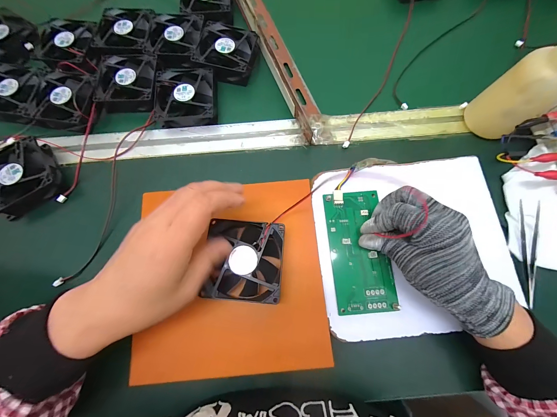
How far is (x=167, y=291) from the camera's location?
0.603ft

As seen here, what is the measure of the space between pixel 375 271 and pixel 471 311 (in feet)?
0.282

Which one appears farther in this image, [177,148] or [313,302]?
[177,148]

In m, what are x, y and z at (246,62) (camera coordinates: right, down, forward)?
(-0.045, -0.208, 0.346)

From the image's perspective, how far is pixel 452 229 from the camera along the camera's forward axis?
199mm

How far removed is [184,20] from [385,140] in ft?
1.176

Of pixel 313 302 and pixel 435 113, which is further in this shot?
pixel 435 113

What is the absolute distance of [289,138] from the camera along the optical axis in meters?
0.336

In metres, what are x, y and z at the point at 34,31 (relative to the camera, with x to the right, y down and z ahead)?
(-0.377, -0.274, 0.377)

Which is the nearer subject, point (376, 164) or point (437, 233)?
point (437, 233)

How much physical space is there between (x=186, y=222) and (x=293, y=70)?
0.303m

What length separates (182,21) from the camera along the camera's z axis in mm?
381

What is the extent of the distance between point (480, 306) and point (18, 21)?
70.6 cm

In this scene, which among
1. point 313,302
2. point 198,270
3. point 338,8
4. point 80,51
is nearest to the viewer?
point 198,270

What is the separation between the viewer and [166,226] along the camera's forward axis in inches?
7.02

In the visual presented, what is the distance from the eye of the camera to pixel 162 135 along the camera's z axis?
351 millimetres

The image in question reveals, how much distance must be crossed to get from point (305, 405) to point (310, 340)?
52mm

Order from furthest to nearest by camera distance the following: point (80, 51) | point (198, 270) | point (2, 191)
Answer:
point (80, 51)
point (2, 191)
point (198, 270)

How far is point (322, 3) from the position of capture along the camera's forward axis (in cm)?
46.5

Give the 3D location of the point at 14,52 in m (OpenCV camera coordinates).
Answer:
(-0.397, -0.235, 0.367)

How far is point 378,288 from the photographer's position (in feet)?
0.867

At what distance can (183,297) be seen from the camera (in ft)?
0.644

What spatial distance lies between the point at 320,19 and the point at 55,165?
517 millimetres
